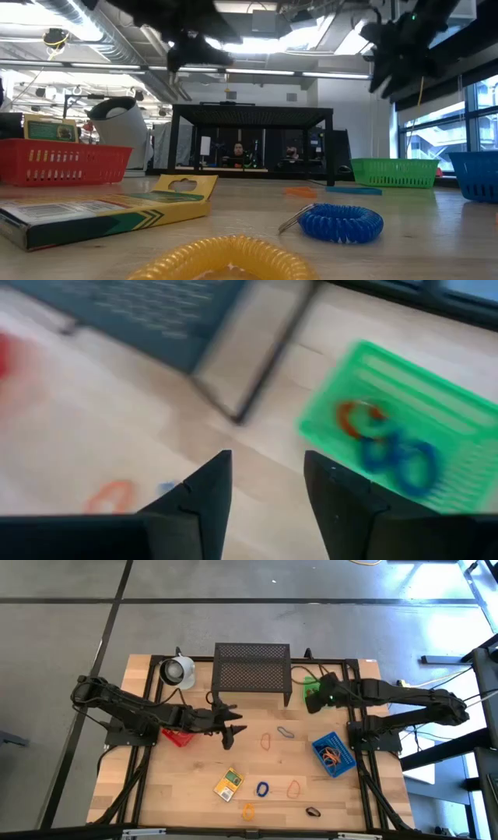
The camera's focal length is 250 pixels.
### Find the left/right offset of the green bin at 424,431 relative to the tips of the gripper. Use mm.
175 to the right

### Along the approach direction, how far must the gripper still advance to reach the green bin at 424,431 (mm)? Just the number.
147

